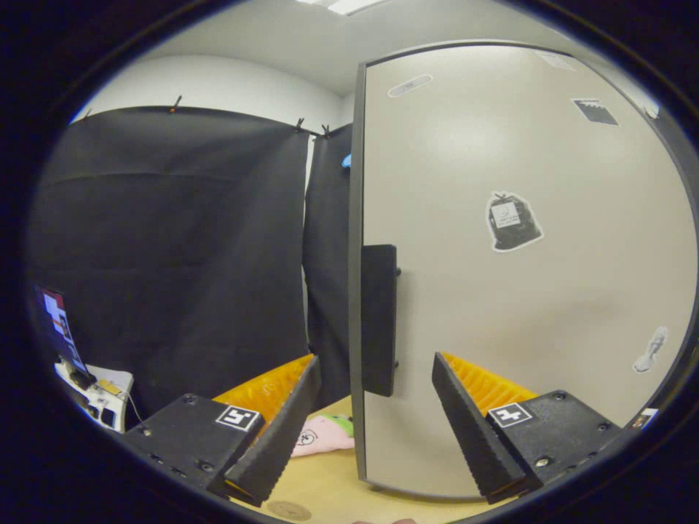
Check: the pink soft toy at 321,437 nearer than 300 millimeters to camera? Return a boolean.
false

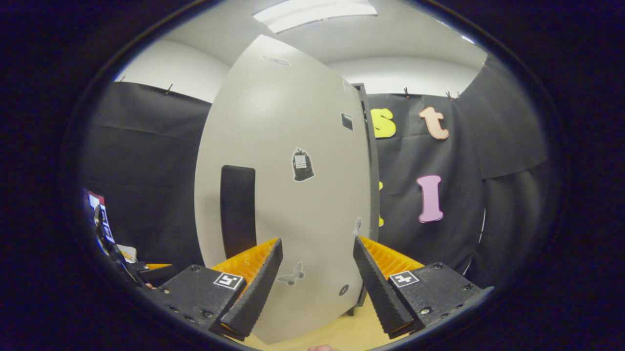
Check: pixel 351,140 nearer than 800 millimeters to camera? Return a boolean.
true

